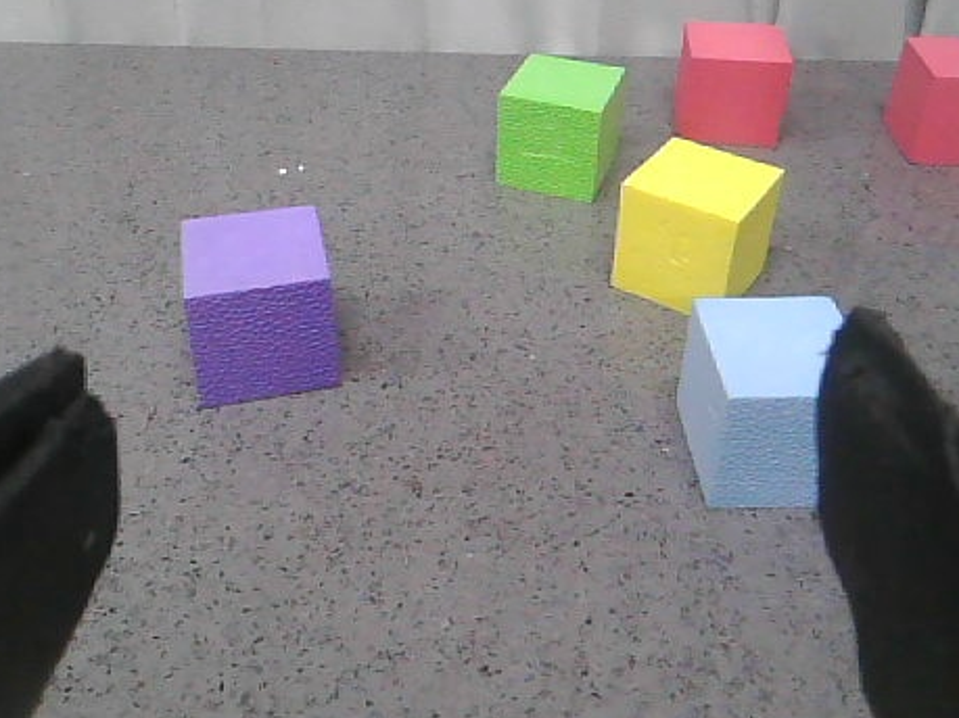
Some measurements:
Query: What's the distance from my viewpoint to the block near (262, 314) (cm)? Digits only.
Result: 42.3
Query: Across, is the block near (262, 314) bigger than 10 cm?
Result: no
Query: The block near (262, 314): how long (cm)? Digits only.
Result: 8.1
